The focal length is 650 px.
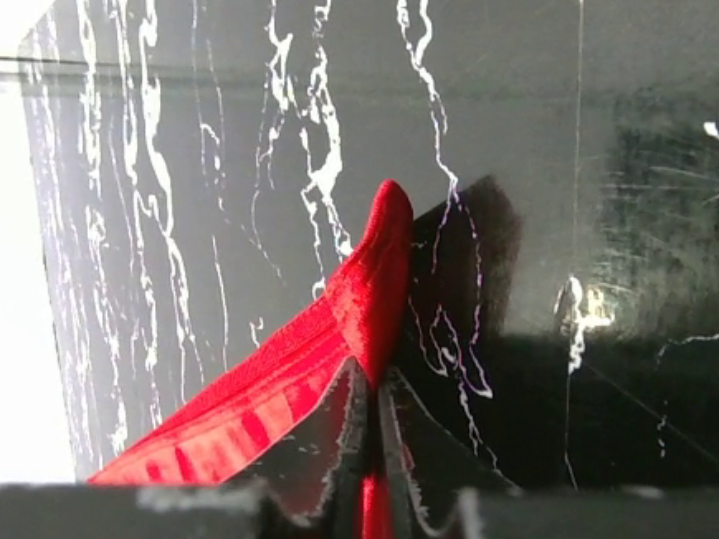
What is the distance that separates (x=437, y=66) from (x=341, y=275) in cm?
4.7

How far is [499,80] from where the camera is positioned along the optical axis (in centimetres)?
11.2

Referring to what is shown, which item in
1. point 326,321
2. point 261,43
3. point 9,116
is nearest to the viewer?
point 326,321

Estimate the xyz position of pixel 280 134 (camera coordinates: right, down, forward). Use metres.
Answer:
(-0.022, -0.037, 0.182)

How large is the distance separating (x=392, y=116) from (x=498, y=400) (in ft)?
0.207

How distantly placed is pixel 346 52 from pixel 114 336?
0.979 feet

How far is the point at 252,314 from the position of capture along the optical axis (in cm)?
21.6

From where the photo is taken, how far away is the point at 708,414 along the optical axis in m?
0.087

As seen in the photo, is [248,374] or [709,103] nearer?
[709,103]

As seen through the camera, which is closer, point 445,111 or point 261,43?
point 445,111

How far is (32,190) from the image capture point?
60.7 centimetres

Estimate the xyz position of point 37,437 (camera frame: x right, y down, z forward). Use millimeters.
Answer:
(-337, 176, 678)

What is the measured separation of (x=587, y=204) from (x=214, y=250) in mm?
163

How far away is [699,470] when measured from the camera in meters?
0.089

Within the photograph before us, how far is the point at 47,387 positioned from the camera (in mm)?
677

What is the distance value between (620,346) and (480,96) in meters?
0.050

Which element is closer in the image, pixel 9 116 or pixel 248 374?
pixel 248 374

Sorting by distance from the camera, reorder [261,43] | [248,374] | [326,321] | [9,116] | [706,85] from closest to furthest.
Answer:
[706,85]
[326,321]
[261,43]
[248,374]
[9,116]

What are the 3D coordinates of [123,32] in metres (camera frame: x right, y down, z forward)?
(-0.106, -0.106, 0.296)

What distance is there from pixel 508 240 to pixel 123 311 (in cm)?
30.2

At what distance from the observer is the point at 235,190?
21.4 centimetres

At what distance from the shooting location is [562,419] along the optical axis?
0.109 m

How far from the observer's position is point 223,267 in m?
0.231
